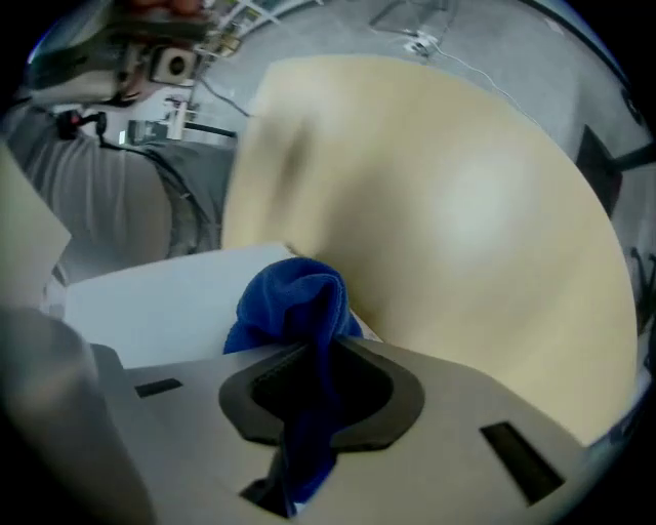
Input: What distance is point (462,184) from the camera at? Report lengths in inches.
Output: Approximately 5.2 inches.
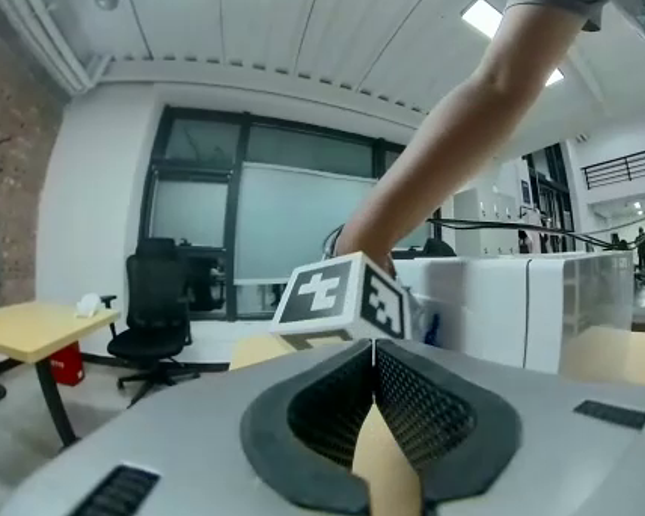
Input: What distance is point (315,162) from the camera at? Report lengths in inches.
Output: Approximately 103.7 inches.
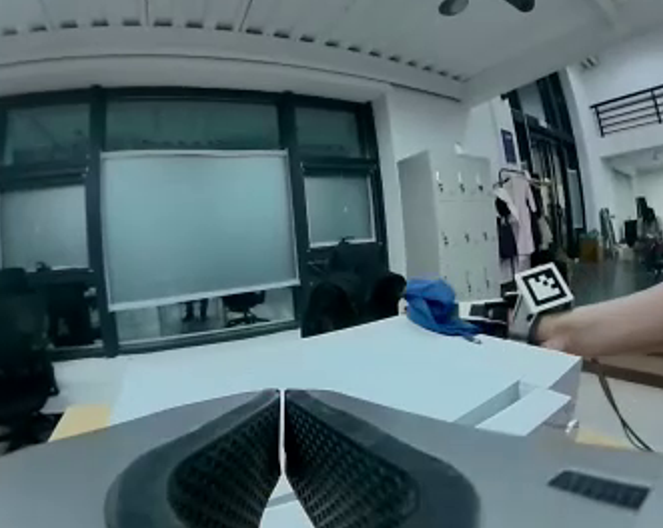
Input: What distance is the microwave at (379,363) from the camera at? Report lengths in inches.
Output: Approximately 13.7 inches.
